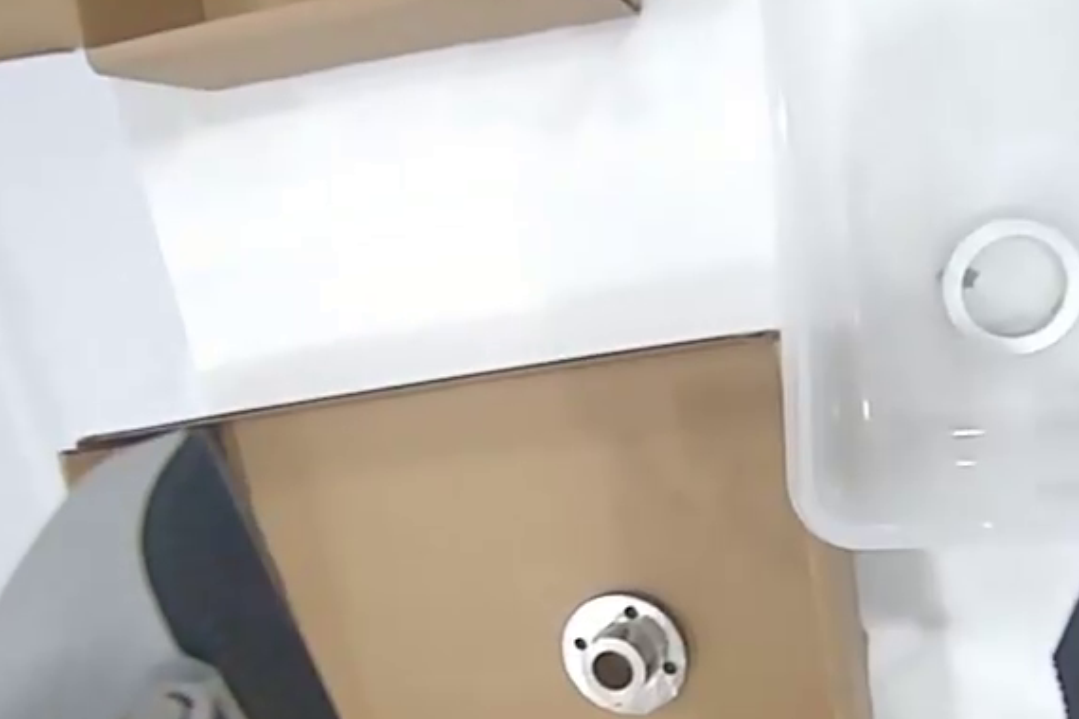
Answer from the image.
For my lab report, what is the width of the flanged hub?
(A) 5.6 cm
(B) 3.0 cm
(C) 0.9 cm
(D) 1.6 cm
A
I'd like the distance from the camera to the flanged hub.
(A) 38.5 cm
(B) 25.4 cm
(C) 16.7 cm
A
